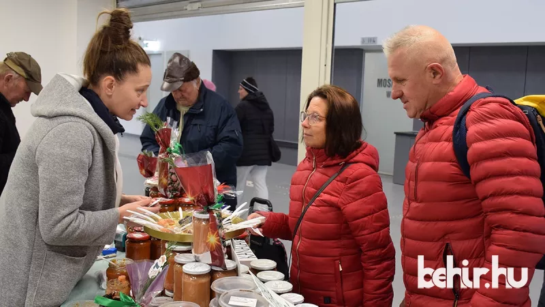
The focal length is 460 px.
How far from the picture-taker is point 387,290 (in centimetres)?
188

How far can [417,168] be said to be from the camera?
4.96ft

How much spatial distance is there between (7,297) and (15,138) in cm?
199

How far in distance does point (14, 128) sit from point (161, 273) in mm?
2347

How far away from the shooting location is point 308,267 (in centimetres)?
196

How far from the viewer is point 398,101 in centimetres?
932

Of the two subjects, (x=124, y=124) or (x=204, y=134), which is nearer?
(x=204, y=134)

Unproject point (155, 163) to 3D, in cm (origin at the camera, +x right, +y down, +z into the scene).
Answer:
(-67, 6, 264)

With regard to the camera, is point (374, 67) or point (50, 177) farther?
point (374, 67)

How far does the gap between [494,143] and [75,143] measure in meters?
1.22

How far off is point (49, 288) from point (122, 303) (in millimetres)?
353

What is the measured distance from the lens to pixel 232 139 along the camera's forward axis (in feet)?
11.4

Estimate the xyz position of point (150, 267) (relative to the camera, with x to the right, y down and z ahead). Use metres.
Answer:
(-0.39, 0.37, 1.48)

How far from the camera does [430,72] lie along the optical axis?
1483mm

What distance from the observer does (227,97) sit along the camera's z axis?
12.3 meters

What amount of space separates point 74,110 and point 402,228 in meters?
1.16

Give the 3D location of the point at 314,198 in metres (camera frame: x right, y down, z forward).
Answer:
(0.18, 0.19, 1.96)

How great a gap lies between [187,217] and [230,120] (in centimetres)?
187

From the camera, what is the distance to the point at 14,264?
1.49 m

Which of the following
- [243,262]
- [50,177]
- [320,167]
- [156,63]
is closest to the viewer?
[50,177]

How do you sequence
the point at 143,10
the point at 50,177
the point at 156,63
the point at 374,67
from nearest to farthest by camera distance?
the point at 50,177 → the point at 143,10 → the point at 374,67 → the point at 156,63

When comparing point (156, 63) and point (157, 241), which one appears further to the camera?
point (156, 63)

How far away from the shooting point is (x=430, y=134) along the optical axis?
150 centimetres
